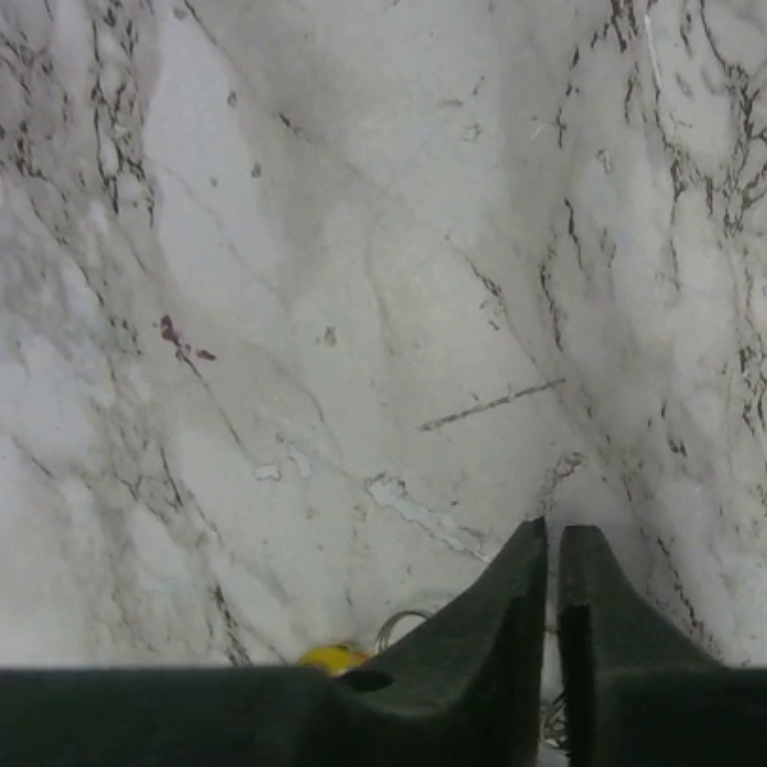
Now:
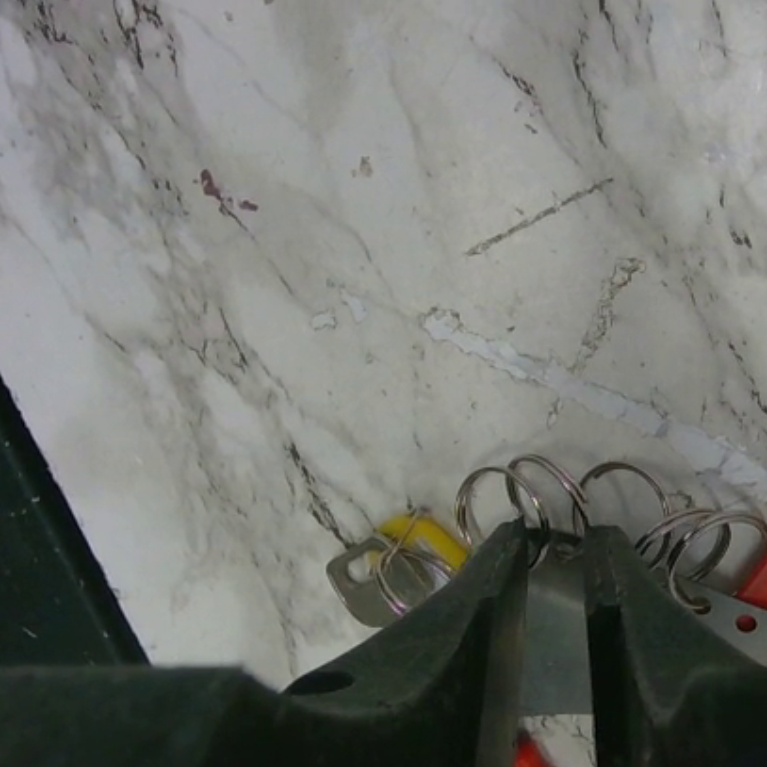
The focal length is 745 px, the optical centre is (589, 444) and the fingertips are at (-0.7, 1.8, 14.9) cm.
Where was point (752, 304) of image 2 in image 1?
[683, 506]
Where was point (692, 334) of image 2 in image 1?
[625, 527]
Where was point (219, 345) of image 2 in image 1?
[154, 483]
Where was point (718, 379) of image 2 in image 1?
[646, 570]
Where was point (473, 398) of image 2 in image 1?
[410, 563]
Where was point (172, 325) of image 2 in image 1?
[107, 457]
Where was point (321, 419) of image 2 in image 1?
[251, 566]
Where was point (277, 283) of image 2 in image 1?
[225, 431]
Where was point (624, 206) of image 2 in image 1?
[574, 405]
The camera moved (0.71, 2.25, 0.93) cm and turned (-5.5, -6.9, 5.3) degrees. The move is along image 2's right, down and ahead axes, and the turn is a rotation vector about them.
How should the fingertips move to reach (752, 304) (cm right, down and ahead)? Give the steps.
Same point in image 1: (683, 506)
Lens distortion: small
With the camera's turn undone = (683, 506) rotated by (5.5, 6.9, -5.3) degrees = (778, 422)
Shift in y = 422 - 304 = 118 px
Pixels from centre = 422 - 444 = -22 px
Depth = (focal length × move down - pixels from centre × move ahead) / shift = (745 × 2.25 - (-22) × 0.93) / 118 = (1676.25 - (-20.46)) / 118 = 1696.71 / 118 = 14.4 cm
Right of the camera = (x - centre x) × depth / focal length = (752 - 589) × 14.4 / 745 = 3.2 cm
Down from the camera = (y - centre y) × depth / focal length = (304 - 444) × 14.4 / 745 = -2.7 cm
Offset = (right, down, depth) - fingertips = (3.2, -2.7, 14.4) - (-0.7, 1.8, 14.9) = (3.9, -4.5, -0.5) cm
Would closing now pinch that exact spot? no
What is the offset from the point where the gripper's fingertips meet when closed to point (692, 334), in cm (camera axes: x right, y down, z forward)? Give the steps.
Same point in image 1: (625, 527)
Lens distortion: small
With the camera's turn undone = (625, 527) rotated by (5.5, 6.9, -5.3) degrees = (720, 448)
Shift in y = 448 - 334 = 114 px
Pixels from centre = 448 - 444 = 4 px
Depth = (focal length × move down - pixels from centre × move ahead) / shift = (745 × 2.25 - 4 × 0.93) / 114 = (1676.25 - 3.72) / 114 = 1672.53 / 114 = 14.7 cm
Right of the camera = (x - centre x) × depth / focal length = (692 - 589) × 14.7 / 745 = 2.0 cm
Down from the camera = (y - centre y) × depth / focal length = (334 - 444) × 14.7 / 745 = -2.2 cm
Offset = (right, down, depth) - fingertips = (2.0, -2.2, 14.7) - (-0.7, 1.8, 14.9) = (2.7, -4.0, -0.2) cm
Would closing now pinch that exact spot? no
